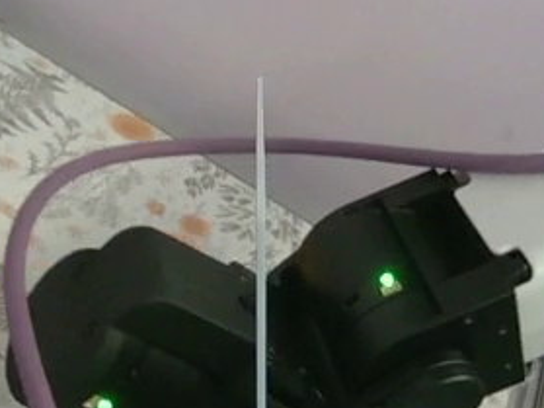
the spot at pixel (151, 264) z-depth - 26.3 cm
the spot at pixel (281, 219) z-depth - 81.7 cm
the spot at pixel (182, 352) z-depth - 27.0 cm
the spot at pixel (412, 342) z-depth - 27.7 cm
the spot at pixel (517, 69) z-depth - 77.6 cm
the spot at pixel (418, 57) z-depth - 80.3 cm
